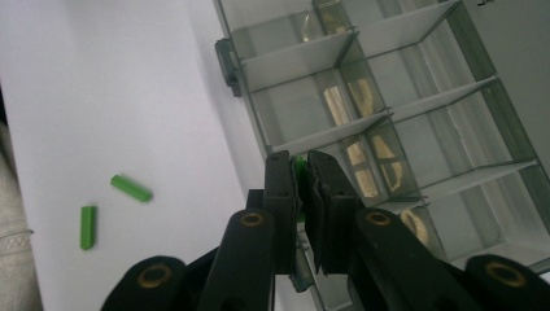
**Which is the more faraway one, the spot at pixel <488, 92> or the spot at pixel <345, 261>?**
the spot at pixel <488, 92>

